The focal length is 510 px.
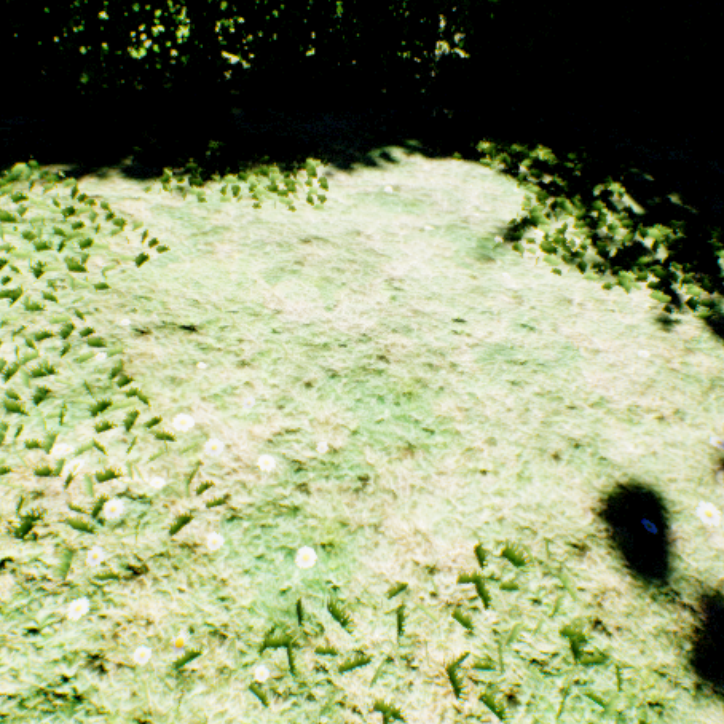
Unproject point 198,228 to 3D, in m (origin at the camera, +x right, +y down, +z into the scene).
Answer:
(-1.15, -0.95, 3.49)

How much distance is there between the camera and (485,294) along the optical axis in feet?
11.3

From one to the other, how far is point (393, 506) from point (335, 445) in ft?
1.23

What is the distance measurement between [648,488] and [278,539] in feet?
5.70

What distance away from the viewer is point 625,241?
4.36 meters

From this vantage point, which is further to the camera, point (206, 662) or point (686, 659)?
point (686, 659)

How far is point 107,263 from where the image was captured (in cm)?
305

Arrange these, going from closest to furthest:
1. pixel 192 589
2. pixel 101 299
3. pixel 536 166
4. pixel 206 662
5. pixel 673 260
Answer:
pixel 206 662 → pixel 192 589 → pixel 101 299 → pixel 673 260 → pixel 536 166

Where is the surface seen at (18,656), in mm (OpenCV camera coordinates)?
(-1075, 909, 1663)

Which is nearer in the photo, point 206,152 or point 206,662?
point 206,662

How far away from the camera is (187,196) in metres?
3.79

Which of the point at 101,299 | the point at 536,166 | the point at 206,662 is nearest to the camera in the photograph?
the point at 206,662

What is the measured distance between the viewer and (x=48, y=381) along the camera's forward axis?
241cm

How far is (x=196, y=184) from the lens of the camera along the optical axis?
3898 millimetres

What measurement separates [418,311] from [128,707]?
91.5 inches

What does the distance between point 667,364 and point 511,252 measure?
1339 millimetres

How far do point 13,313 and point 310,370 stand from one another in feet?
5.41

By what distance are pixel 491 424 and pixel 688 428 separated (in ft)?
3.63

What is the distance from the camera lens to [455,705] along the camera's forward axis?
5.96ft

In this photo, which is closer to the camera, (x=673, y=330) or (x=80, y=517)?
(x=80, y=517)

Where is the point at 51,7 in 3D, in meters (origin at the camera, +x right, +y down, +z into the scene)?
(-2.81, -3.21, 4.27)

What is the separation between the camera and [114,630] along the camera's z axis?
1764 mm

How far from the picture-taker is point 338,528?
84.8 inches
